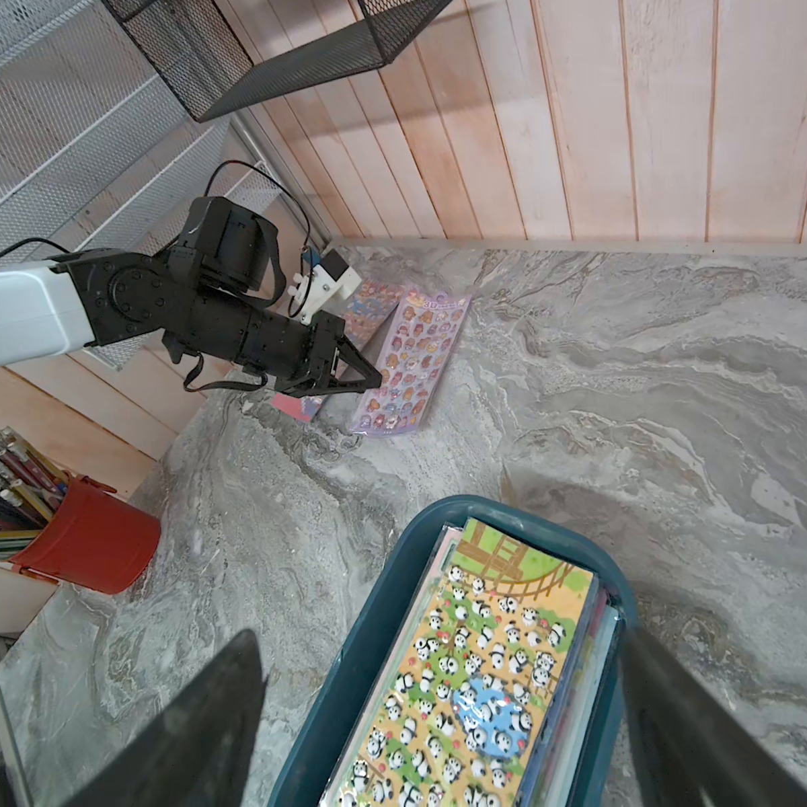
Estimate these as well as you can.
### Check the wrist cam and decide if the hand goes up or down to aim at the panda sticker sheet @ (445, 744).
Down.

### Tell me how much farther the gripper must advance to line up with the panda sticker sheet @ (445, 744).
About 0.09 m.

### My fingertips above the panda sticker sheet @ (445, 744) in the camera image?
Yes.

